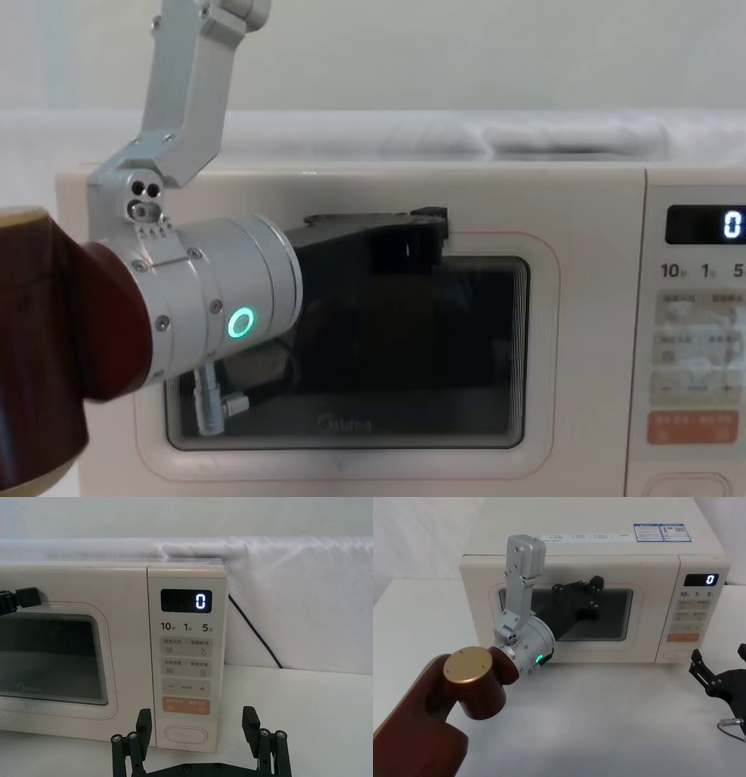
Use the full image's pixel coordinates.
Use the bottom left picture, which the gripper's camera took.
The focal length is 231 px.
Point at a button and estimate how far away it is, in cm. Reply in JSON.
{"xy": [187, 734], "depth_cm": 29.2}
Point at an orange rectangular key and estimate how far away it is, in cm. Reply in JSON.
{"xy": [187, 705], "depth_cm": 27.6}
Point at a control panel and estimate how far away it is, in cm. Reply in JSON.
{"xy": [187, 672], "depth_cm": 25.9}
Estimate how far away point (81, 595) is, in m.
0.243
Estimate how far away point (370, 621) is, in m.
0.473
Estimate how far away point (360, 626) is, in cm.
48.1
